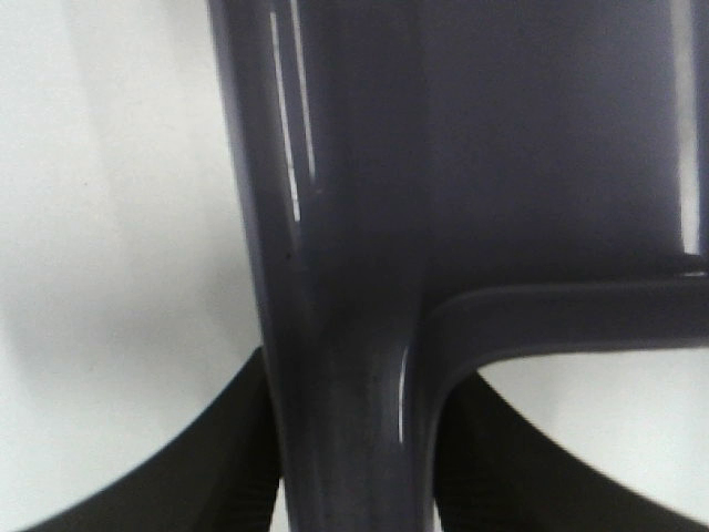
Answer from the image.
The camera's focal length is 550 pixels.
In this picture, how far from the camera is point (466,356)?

Approx. 11.7 cm.

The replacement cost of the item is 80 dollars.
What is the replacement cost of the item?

The replacement cost is 80 dollars.

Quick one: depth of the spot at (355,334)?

Approx. 11.7 cm.

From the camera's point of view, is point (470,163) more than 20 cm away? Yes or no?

No.

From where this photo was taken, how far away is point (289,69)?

Approx. 10.2 cm.

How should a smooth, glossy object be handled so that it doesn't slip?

Grip it firmly and move slowly

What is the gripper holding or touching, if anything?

A glossy, dark grey object

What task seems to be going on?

The robot seems to be grasping or moving an object over a pale surface.

